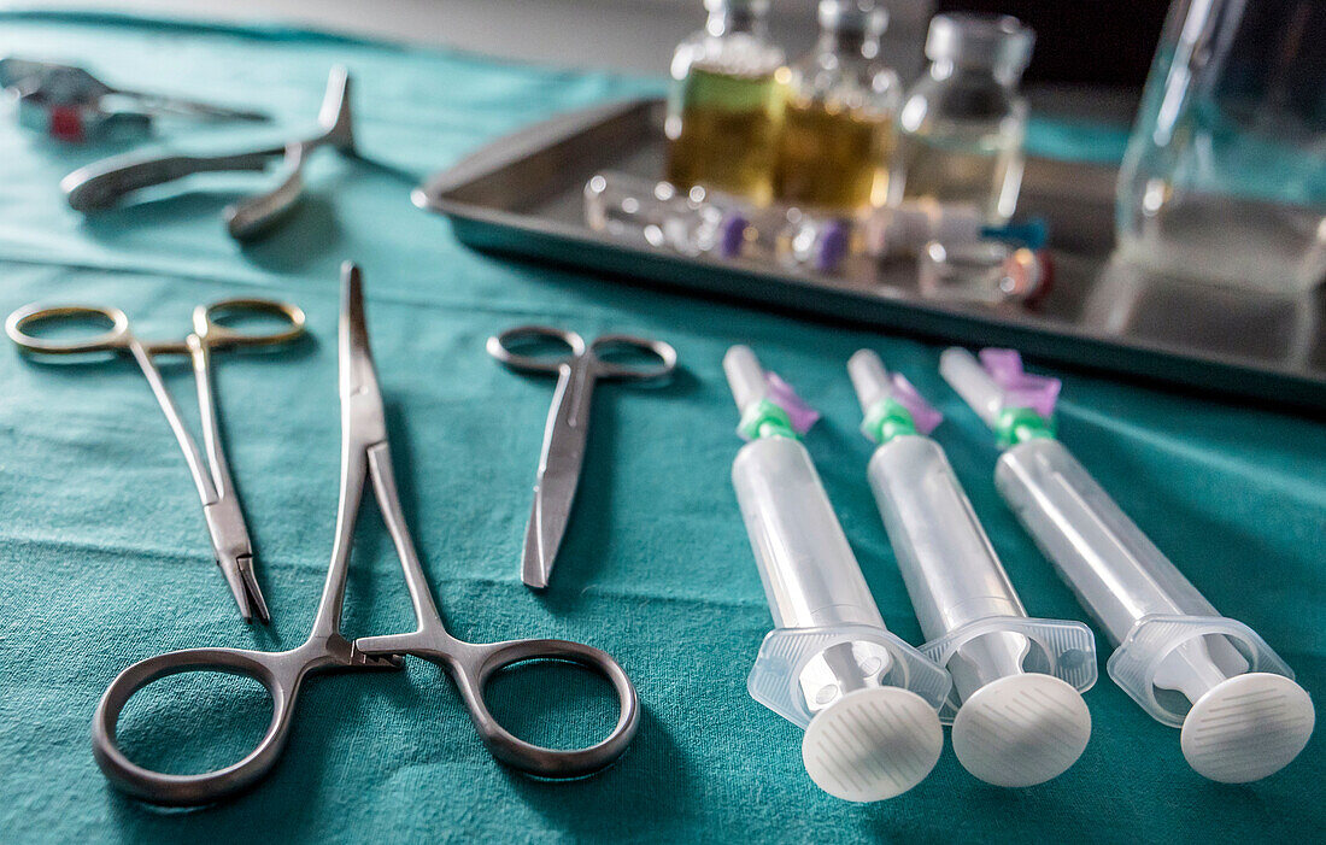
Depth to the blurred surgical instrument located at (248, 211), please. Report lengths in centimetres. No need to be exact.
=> 45
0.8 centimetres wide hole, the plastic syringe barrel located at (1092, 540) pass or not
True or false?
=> false
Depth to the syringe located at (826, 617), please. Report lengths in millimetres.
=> 276
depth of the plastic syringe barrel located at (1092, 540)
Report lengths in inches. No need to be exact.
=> 12
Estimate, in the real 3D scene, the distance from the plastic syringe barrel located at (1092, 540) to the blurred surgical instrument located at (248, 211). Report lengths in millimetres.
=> 285
